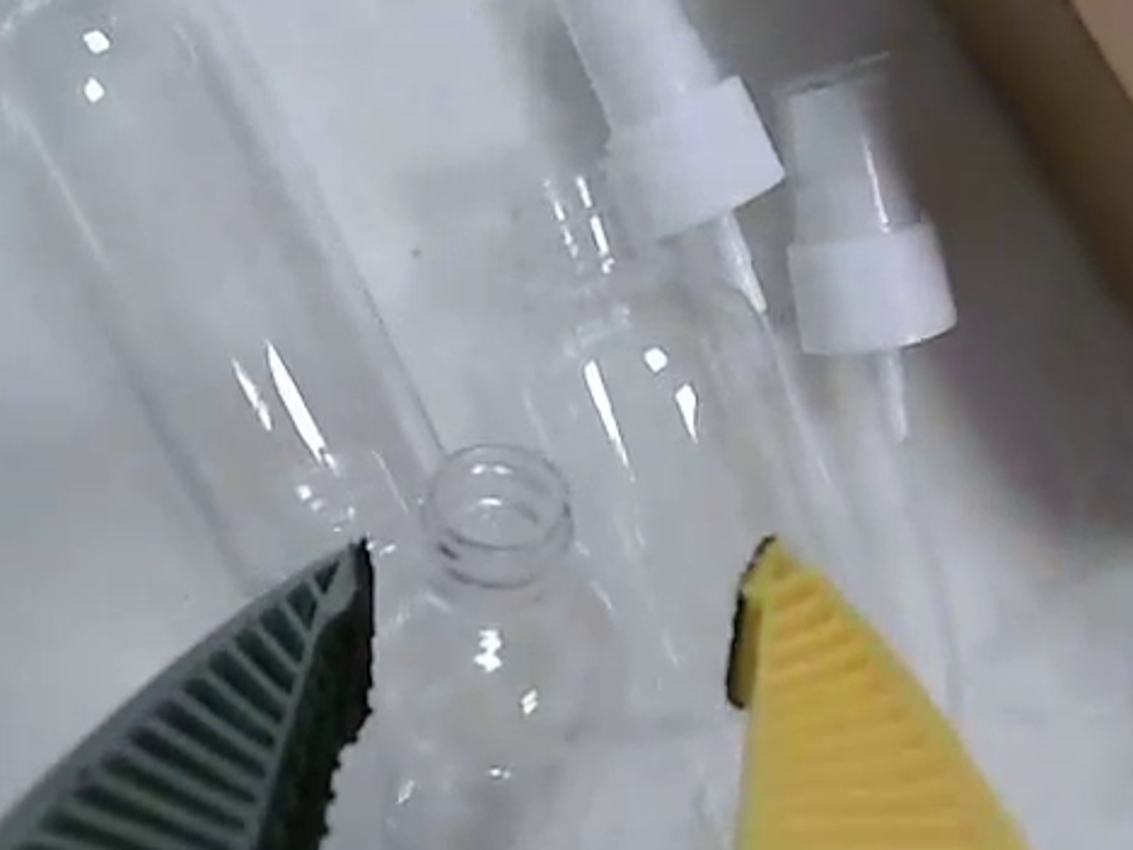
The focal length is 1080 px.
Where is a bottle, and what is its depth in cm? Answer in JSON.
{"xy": [245, 329], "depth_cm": 19.6}
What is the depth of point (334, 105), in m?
0.185
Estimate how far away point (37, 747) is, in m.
0.221
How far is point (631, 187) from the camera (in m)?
0.169
